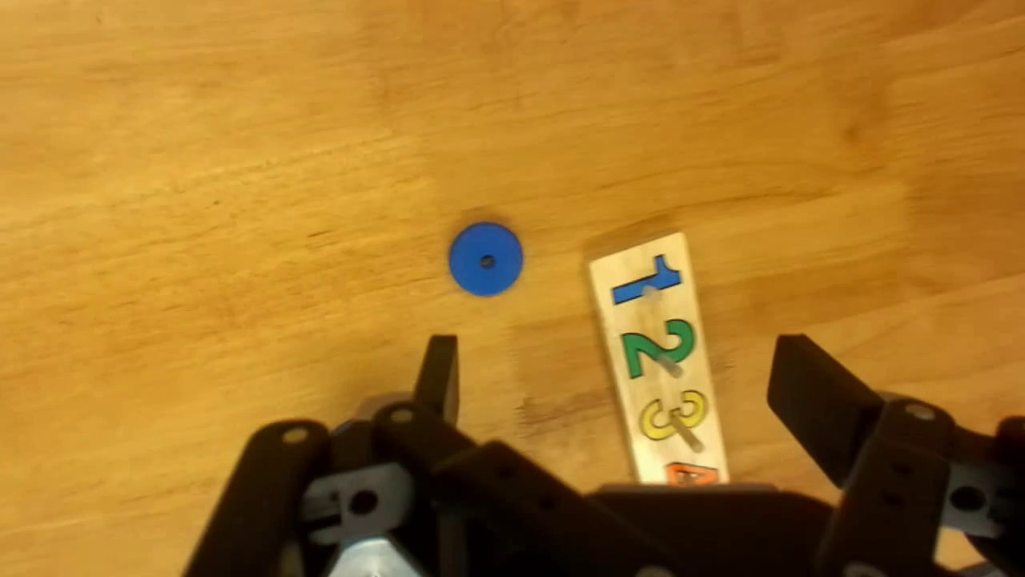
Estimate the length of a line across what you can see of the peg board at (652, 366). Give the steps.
Physical size ≈ 5.5 cm
Opposite edges: (613, 374), (707, 356)
Apparent size = √((707 − 613)² + (374 − 356)²) = 96 px
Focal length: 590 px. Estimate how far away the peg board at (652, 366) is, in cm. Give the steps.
Depth = focal length × physical size / apparent size = 590 × 5.5 / 96 = 33.8 cm
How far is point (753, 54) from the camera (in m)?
0.296
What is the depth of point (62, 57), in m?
0.249
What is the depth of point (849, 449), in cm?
12.7
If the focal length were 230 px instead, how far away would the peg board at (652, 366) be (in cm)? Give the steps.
Depth = focal length × physical size / apparent size = 230 × 5.5 / 96 = 13.2 cm
